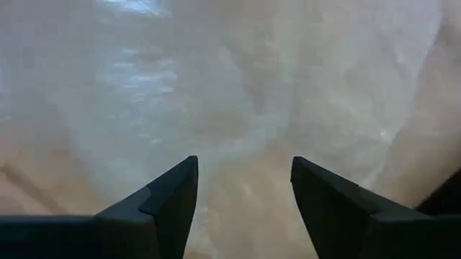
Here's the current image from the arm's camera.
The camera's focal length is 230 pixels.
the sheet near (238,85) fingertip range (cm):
9
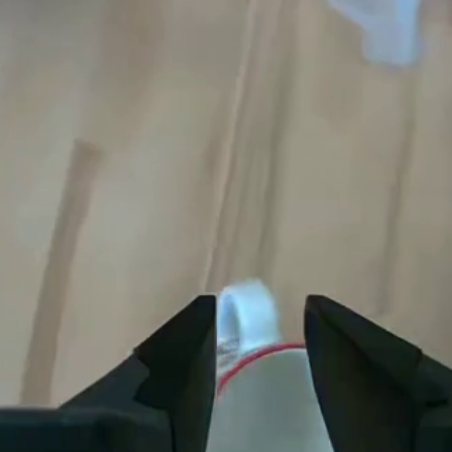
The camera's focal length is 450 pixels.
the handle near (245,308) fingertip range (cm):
16
